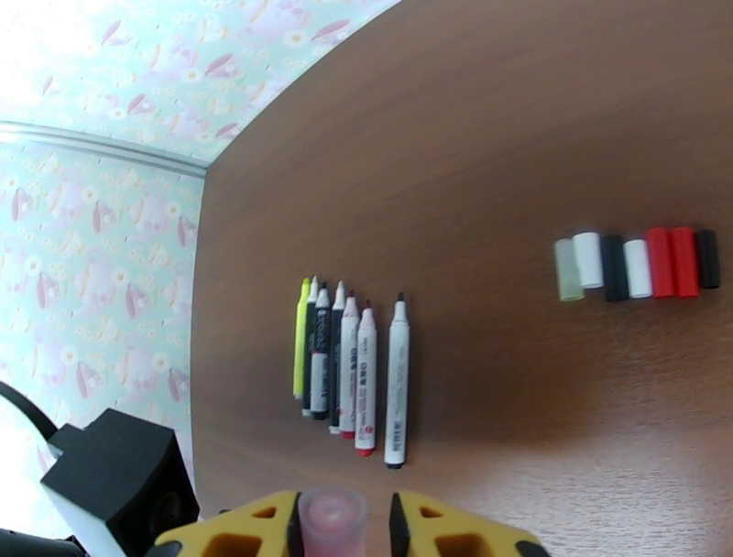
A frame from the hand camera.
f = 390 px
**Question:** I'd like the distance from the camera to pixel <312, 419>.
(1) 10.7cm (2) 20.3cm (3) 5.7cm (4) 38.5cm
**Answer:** 4

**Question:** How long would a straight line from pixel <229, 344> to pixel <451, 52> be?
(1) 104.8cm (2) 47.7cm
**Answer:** 2

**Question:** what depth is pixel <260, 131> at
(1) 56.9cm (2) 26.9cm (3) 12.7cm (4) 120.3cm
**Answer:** 1

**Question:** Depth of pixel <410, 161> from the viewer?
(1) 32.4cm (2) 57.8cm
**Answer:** 1

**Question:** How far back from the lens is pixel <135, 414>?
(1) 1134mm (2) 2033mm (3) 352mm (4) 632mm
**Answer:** 4

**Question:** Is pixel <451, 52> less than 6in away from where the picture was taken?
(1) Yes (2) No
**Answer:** 2

